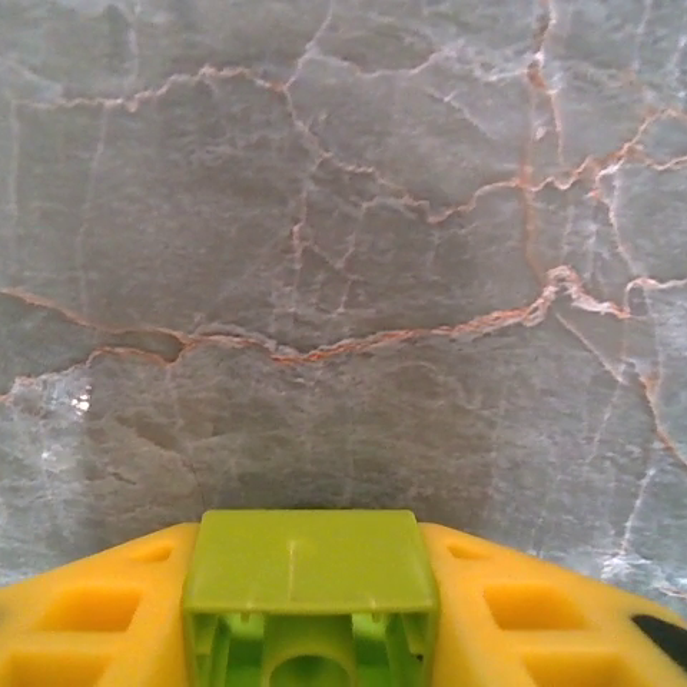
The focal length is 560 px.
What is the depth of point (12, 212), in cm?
7.3
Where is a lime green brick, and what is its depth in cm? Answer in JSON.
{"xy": [301, 597], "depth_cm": 6.9}
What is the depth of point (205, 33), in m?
0.067
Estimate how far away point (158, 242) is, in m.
0.075
